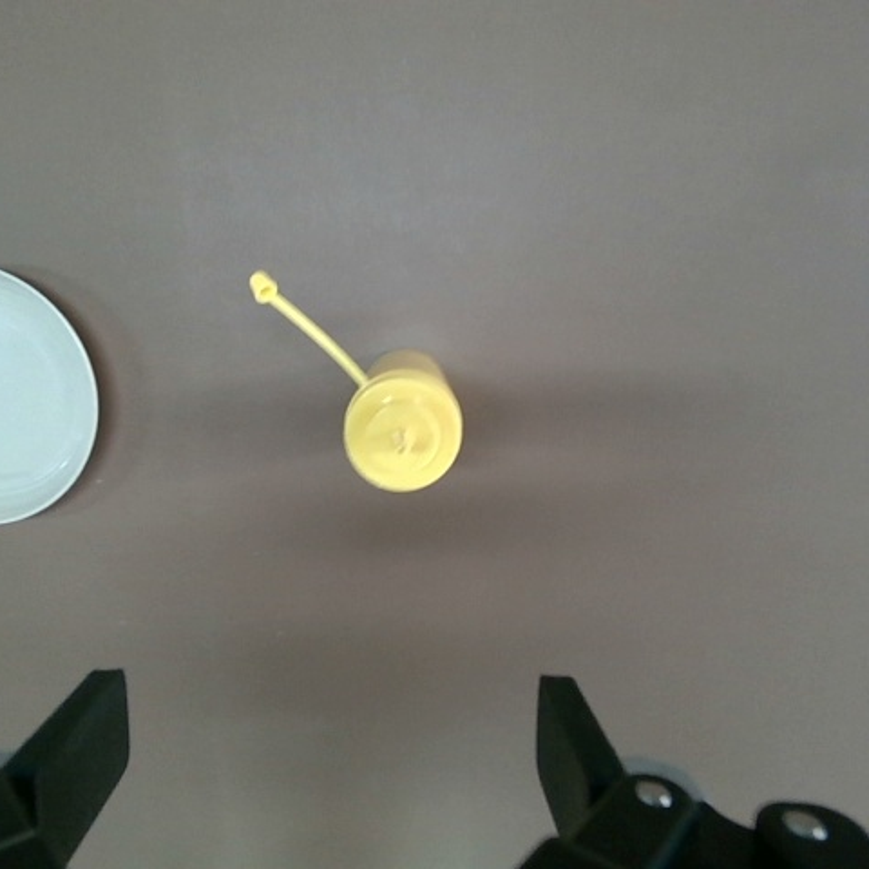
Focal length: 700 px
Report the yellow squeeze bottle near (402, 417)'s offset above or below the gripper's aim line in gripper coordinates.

4.7 centimeters up

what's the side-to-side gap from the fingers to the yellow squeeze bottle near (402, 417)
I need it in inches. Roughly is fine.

1 inch right

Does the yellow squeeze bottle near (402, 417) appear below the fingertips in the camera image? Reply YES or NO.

NO

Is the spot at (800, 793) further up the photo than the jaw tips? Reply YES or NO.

NO

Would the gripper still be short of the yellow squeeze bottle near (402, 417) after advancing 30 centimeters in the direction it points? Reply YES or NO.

NO

